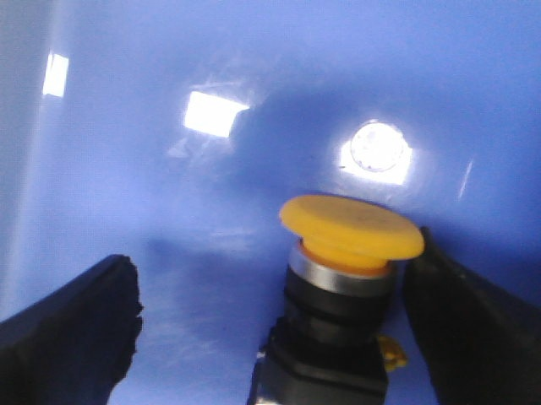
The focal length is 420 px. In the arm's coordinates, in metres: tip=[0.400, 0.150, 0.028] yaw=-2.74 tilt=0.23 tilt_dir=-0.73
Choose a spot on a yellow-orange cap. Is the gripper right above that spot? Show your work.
Yellow-orange cap: at (350, 235)
Going straight down, the gripper lands at: (273, 285)
Gap right in the image ≈ 0.019 m
Gap up in the image ≈ 0.024 m
Image right, in the arm's axes = (cos(yaw), sin(yaw)) = (cos(-2.74), sin(-2.74)) = (-0.920, -0.391)
Image up, in the arm's axes = (-sin(yaw), cos(yaw)) = (0.391, -0.920)
Move = gap right × image right + gap up × image up = 0.019 × (-0.920, -0.391) + 0.024 × (0.391, -0.920) = (-0.008, -0.030) m
New position = tip + move = (0.400, 0.150) + (-0.008, -0.030) = (0.392, 0.120) m
Distance to move = √((-0.008)² + (-0.030)²) = 0.031 m
Lined up (within 0.02 m)? 0.031 ≥ 0.02, so no
